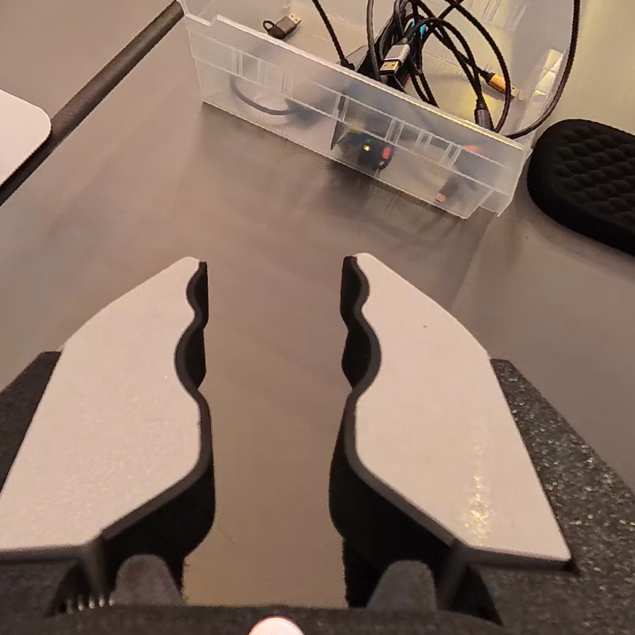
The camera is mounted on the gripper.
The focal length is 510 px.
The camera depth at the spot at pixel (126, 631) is 51 millimeters.
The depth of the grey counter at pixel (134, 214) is 400 millimeters.
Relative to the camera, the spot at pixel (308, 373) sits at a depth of 370 millimeters.
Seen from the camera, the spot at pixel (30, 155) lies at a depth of 402 millimeters.
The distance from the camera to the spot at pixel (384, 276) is 118 millimeters.
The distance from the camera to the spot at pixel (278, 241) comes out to 411 millimeters.
